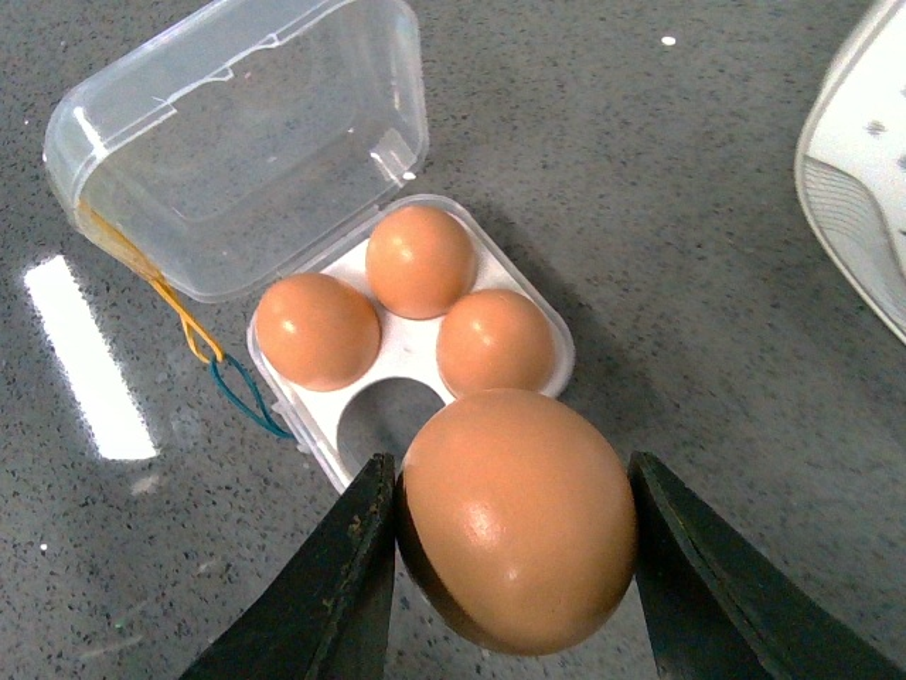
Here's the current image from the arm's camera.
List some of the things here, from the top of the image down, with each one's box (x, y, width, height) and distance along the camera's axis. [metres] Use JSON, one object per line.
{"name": "white mesh object", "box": [796, 0, 110, 341], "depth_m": 0.176}
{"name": "clear plastic egg carton", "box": [248, 194, 327, 299], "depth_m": 0.214}

